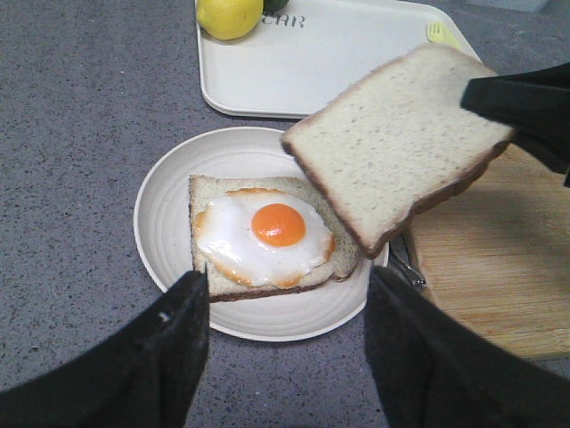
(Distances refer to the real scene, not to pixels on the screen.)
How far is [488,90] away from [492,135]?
0.03 m

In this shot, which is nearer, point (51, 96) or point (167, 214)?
point (167, 214)

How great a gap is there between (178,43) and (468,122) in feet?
1.14

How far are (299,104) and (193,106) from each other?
0.11 meters

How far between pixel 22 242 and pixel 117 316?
89 mm

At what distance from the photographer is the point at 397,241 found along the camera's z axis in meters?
0.38

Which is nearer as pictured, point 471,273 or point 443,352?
point 443,352

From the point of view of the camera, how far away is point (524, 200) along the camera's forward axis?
43.3 cm

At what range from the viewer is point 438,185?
26.0 centimetres

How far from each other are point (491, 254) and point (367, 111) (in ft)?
0.61

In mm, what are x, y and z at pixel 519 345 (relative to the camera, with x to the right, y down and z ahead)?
(175, 113, 330)

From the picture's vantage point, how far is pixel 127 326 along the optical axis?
0.278ft

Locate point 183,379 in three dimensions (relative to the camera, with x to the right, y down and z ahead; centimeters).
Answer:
(-2.2, 4.0, 9.4)

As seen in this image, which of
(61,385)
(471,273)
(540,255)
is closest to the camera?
(61,385)

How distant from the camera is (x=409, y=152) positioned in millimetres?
271

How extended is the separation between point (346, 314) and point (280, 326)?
4.7 cm

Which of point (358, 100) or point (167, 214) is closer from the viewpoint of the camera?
point (358, 100)

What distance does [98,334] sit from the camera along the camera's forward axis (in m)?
0.28

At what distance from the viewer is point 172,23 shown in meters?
0.52

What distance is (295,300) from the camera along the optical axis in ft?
1.08

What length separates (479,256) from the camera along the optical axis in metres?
0.38

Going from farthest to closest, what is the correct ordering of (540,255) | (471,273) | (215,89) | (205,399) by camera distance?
(215,89)
(540,255)
(471,273)
(205,399)

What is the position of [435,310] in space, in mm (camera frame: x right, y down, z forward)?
(31, 24, 90)
